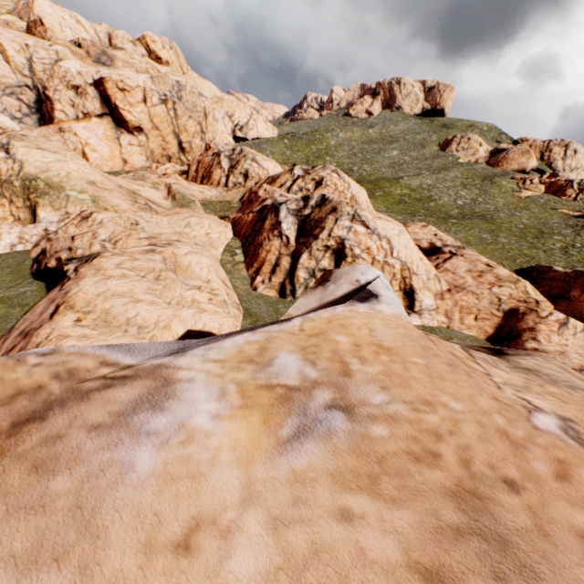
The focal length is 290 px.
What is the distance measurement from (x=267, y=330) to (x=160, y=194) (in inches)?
1330

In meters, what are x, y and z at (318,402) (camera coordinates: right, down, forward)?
(0.28, 1.18, 3.10)

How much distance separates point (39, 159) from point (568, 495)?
30.5 m

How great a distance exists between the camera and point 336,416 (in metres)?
2.94

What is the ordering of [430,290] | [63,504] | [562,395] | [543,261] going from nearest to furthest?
[63,504]
[562,395]
[430,290]
[543,261]

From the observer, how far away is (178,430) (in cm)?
264

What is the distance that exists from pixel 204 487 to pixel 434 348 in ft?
11.7

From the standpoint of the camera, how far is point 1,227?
19.5 metres

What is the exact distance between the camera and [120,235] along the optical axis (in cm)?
1579

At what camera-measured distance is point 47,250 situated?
16047 mm

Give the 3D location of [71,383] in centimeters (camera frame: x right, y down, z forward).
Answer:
(-233, 97, 309)

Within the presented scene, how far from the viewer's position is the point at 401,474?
98.3 inches

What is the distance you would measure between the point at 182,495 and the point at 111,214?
1915 cm

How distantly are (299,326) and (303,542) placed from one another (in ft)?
9.31

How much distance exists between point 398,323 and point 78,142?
5913cm

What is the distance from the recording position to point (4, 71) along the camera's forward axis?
47438mm

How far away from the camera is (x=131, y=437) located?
2564 mm

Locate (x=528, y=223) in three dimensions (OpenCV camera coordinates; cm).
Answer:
(3338, -971, 4116)

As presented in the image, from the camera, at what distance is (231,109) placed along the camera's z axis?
71.1 metres

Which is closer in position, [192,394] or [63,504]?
[63,504]

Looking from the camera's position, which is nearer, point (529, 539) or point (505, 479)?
point (529, 539)

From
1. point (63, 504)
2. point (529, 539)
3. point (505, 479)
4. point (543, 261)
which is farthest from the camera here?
point (543, 261)

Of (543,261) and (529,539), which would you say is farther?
(543,261)
